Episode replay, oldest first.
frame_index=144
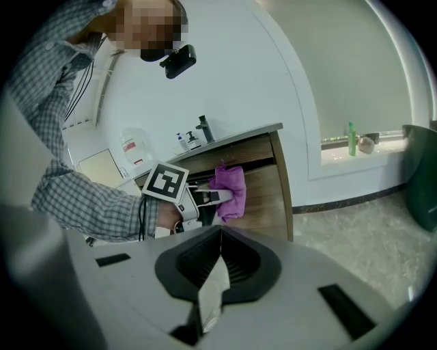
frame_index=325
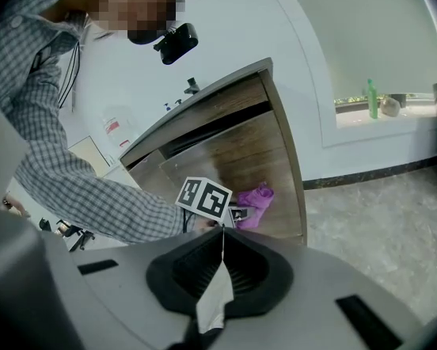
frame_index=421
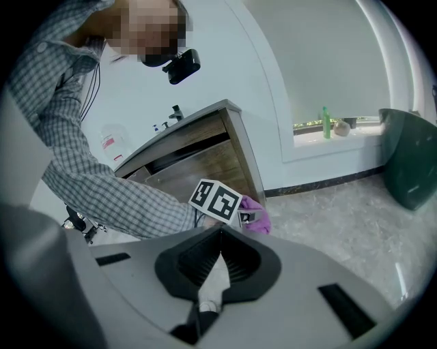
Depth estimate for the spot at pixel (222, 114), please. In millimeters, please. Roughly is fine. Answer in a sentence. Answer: The range from the camera to the spot at pixel (222, 114) is 220 millimetres.
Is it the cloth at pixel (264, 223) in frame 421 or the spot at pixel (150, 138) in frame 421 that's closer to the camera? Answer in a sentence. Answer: Between the spot at pixel (150, 138) in frame 421 and the cloth at pixel (264, 223) in frame 421, the nearer to the camera turns out to be the cloth at pixel (264, 223) in frame 421.
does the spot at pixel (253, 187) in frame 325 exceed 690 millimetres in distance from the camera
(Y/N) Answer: N
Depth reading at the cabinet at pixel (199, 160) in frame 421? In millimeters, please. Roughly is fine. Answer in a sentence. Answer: Judging by eye, the cabinet at pixel (199, 160) in frame 421 is 294 millimetres from the camera.
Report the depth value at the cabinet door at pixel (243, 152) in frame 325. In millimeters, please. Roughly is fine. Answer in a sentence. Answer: The camera depth at the cabinet door at pixel (243, 152) in frame 325 is 271 millimetres.
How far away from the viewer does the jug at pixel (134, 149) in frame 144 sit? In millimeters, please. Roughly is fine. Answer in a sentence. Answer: In camera coordinates, the jug at pixel (134, 149) in frame 144 has a depth of 1015 millimetres.
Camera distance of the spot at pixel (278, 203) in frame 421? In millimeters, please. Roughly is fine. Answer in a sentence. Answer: Looking through the camera, the spot at pixel (278, 203) in frame 421 is about 827 millimetres away.
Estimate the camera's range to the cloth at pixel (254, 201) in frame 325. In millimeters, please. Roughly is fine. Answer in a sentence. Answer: Looking through the camera, the cloth at pixel (254, 201) in frame 325 is about 296 millimetres away.
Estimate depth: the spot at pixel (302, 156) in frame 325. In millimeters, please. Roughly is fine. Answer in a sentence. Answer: The camera is separated from the spot at pixel (302, 156) in frame 325 by 677 millimetres.
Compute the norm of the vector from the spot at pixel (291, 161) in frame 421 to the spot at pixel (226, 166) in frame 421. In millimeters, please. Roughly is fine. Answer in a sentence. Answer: As the crow flies, the spot at pixel (291, 161) in frame 421 to the spot at pixel (226, 166) in frame 421 is 683 millimetres.
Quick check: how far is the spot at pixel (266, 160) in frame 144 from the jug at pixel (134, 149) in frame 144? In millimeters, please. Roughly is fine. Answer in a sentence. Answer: The spot at pixel (266, 160) in frame 144 and the jug at pixel (134, 149) in frame 144 are 1406 millimetres apart.
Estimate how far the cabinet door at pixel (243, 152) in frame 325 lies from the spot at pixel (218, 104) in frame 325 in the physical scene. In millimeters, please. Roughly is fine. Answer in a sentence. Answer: Taking depth into account, the spot at pixel (218, 104) in frame 325 and the cabinet door at pixel (243, 152) in frame 325 are 124 millimetres apart.
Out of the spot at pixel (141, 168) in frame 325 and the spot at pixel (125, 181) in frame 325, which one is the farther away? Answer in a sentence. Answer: In terms of distance to the camera, between the spot at pixel (141, 168) in frame 325 and the spot at pixel (125, 181) in frame 325 the larger belongs to the spot at pixel (125, 181) in frame 325.
